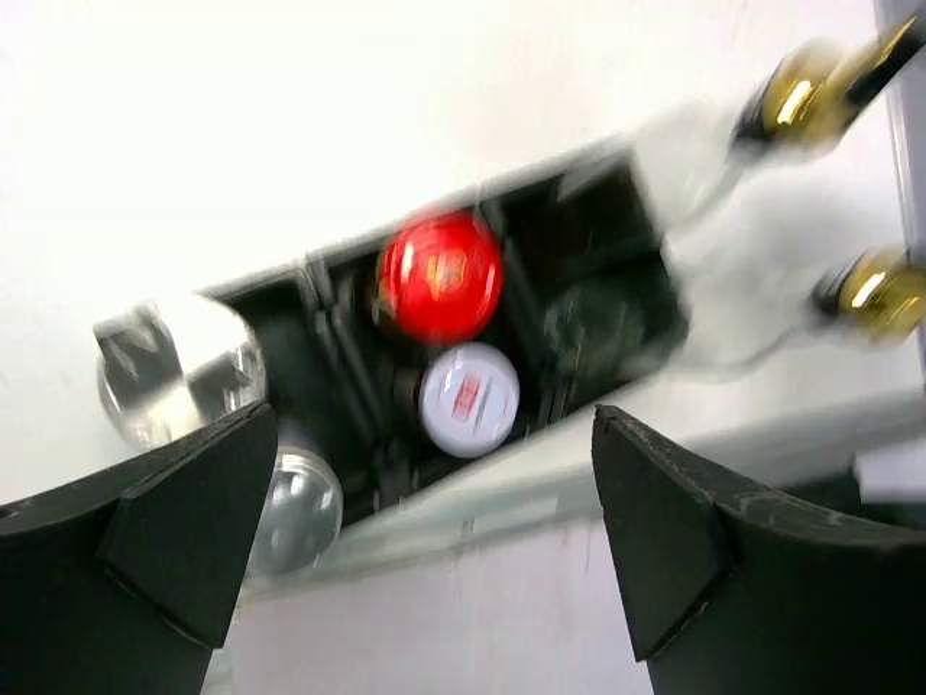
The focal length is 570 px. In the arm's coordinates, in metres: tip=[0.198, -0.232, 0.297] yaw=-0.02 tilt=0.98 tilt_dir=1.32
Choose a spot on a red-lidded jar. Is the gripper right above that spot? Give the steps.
Red-lidded jar: at (436, 288)
Spot straight below the gripper: (334, 399)
Error right in the picture ≈ 0.043 m
Error up in the picture ≈ 0.059 m
Picture right, in the arm's axes = (cos(yaw), sin(yaw)) = (cos(-0.02), sin(-0.02)) = (1.000, -0.020)
Picture up, in the arm's axes = (-sin(yaw), cos(yaw)) = (0.020, 1.000)
Move = error right × picture right + error up × picture up = 0.043 × (1.000, -0.020) + 0.059 × (0.020, 1.000) = (0.044, 0.058) m
Goal = tip + move = (0.198, -0.232) + (0.044, 0.058) = (0.242, -0.174) m
Length of the move = √(0.044² + 0.058²) = 0.073 m
Lined up (within 0.02 m)? 0.073 ≥ 0.02, so no
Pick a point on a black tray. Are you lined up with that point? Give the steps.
Black tray: at (339, 375)
Spot straight below the gripper: (334, 399)
Error right in the picture ≈ 0.003 m
Error up in the picture ≈ 0.015 m
Picture right, in the arm's axes = (cos(yaw), sin(yaw)) = (cos(-0.02), sin(-0.02)) = (1.000, -0.020)
Picture up, in the arm's axes = (-sin(yaw), cos(yaw)) = (0.020, 1.000)
Move = error right × picture right + error up × picture up = 0.003 × (1.000, -0.020) + 0.015 × (0.020, 1.000) = (0.003, 0.015) m
Goal = tip + move = (0.198, -0.232) + (0.003, 0.015) = (0.201, -0.217) m
Length of the move = √(0.003² + 0.015²) = 0.015 m
Lined up (within 0.02 m)? 0.015 < 0.02, so yes
